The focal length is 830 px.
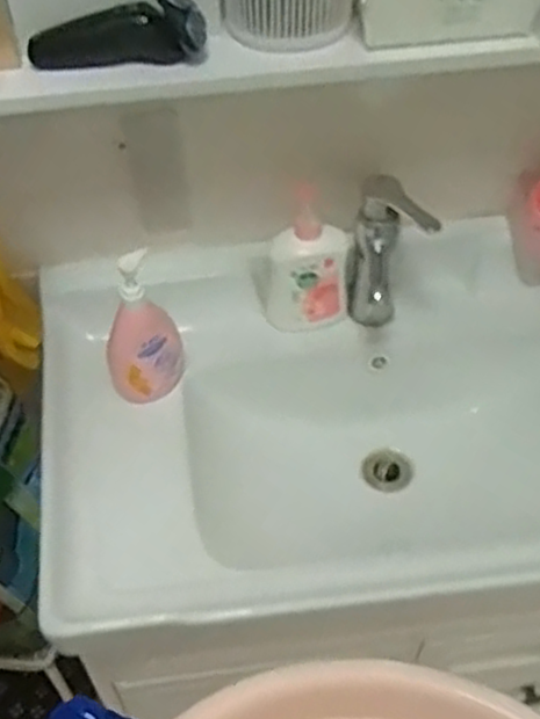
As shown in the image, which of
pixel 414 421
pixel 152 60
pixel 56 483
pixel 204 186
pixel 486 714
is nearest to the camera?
pixel 486 714

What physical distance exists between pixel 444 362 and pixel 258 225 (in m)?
0.290

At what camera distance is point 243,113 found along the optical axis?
896mm

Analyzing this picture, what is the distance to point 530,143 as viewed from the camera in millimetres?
1018

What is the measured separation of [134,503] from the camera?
0.872m

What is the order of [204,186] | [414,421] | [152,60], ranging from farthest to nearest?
[414,421] > [204,186] > [152,60]

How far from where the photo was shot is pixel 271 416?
1073 millimetres

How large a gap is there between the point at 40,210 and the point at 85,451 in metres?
0.291

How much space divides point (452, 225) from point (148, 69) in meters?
0.455

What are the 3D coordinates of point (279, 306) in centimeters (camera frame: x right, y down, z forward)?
(1.0, -6.2, 102.6)

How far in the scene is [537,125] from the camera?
39.32 inches

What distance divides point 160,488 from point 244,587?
147mm

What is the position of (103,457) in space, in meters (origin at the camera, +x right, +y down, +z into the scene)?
(-0.184, 0.109, 0.908)

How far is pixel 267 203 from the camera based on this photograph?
0.997 metres

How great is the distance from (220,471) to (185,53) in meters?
0.516

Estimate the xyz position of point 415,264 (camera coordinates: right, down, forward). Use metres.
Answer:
(0.182, -0.116, 1.073)

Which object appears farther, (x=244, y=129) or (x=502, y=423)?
(x=502, y=423)

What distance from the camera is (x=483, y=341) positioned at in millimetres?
1060

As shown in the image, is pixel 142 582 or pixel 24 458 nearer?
pixel 142 582

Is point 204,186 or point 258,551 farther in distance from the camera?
point 258,551

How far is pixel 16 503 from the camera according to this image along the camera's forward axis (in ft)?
3.375

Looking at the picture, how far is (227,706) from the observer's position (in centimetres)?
49.6

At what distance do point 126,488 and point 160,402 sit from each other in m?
0.132
